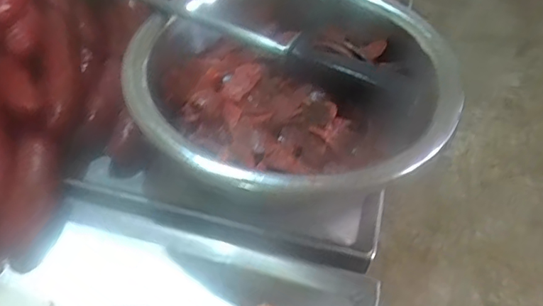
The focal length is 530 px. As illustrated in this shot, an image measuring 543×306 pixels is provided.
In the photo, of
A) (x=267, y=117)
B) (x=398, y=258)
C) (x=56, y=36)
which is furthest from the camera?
(x=398, y=258)

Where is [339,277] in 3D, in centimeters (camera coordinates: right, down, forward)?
(5.9, 10.8, 46.0)

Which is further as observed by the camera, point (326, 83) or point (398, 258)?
point (398, 258)

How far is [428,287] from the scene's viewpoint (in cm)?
144.3

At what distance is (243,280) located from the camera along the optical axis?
460 mm

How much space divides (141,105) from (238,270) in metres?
0.162

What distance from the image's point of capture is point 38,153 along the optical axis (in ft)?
1.512

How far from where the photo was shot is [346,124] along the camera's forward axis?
0.450 metres

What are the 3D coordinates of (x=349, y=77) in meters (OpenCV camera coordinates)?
(0.066, -0.063, 0.448)

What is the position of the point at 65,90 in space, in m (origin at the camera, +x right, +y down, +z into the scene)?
(-0.187, -0.057, 0.482)

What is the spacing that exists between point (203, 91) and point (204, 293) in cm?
18.4

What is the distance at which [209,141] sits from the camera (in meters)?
0.430

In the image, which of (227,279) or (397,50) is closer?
(227,279)

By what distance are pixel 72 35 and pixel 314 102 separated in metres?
0.289

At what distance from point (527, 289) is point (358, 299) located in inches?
52.59

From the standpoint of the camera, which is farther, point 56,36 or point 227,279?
point 56,36

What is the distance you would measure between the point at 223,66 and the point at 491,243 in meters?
1.398

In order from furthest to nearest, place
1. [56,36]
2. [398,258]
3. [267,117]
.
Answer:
[398,258], [56,36], [267,117]

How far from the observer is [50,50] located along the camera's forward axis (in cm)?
53.2

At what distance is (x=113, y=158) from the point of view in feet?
1.638

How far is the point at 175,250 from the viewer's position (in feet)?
1.546

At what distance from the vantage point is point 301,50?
0.462 meters

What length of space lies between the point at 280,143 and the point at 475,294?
122.3cm
